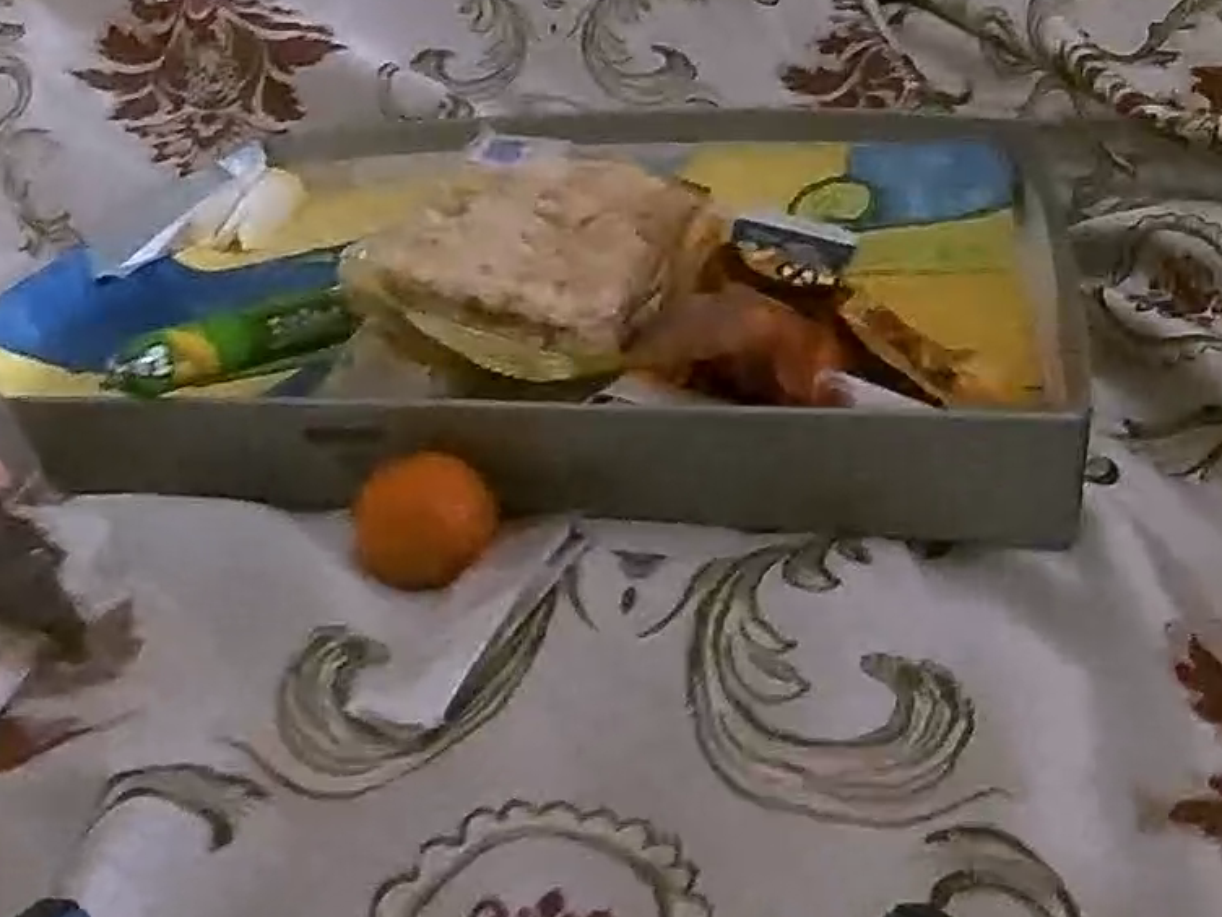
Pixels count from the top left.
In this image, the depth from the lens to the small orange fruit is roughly 0.28 metres.
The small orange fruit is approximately 0.04 metres in width.
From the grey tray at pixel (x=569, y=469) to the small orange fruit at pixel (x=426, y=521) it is 0.04 metres.
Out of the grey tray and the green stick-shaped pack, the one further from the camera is the green stick-shaped pack.
